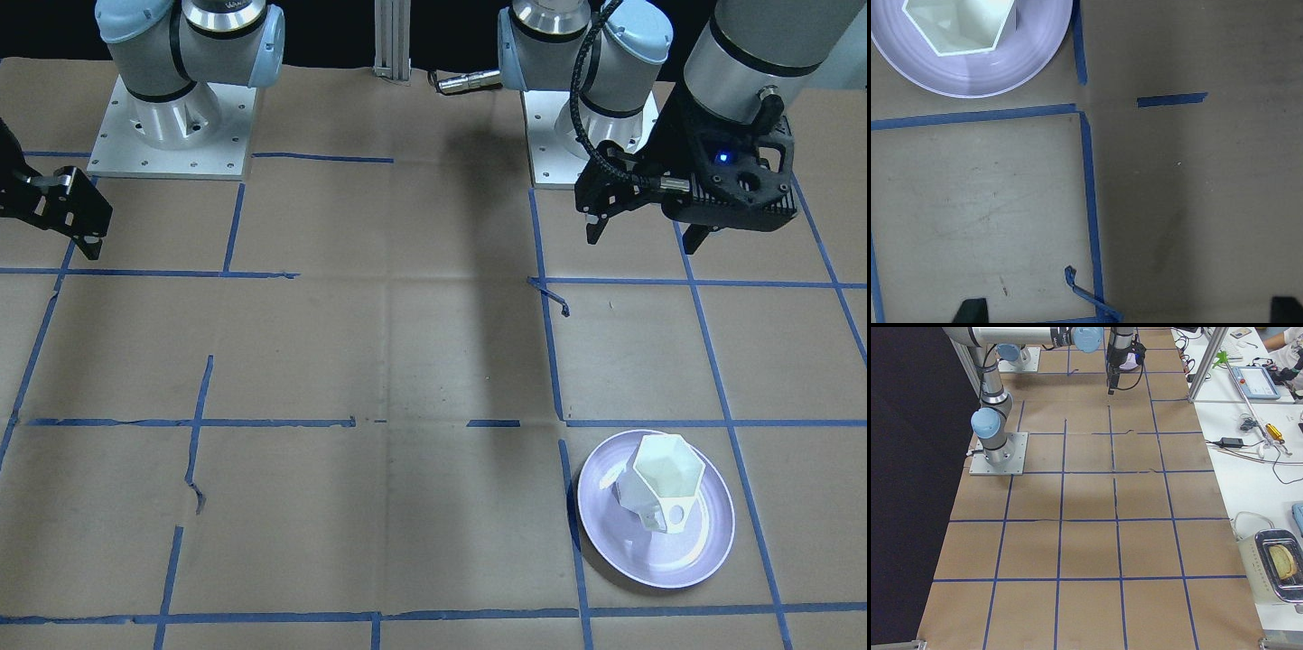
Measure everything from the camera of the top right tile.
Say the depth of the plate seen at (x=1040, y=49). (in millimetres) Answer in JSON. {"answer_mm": 451}
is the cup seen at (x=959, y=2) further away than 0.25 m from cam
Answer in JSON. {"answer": true}
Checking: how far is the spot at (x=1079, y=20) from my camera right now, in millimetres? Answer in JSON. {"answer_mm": 456}
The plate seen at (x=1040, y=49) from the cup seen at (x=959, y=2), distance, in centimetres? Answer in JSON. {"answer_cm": 9.0}
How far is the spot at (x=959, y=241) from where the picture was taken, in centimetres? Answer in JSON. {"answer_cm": 50.2}
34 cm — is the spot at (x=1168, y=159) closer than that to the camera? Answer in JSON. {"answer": false}
